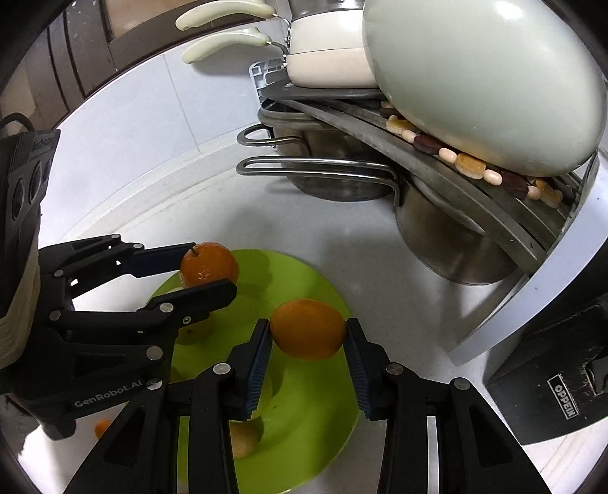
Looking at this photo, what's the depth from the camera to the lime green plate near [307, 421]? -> roughly 13.0 centimeters
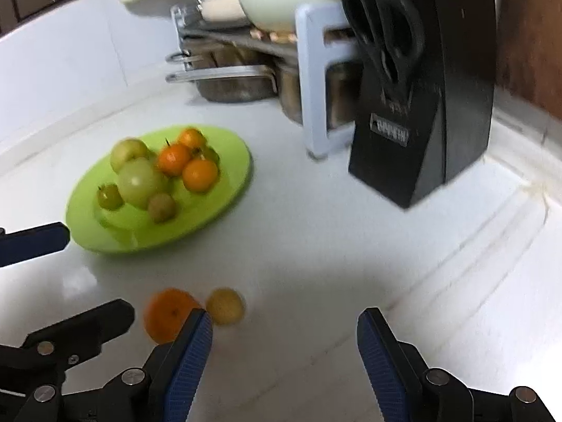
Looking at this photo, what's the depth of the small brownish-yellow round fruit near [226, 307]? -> roughly 20.6 centimeters
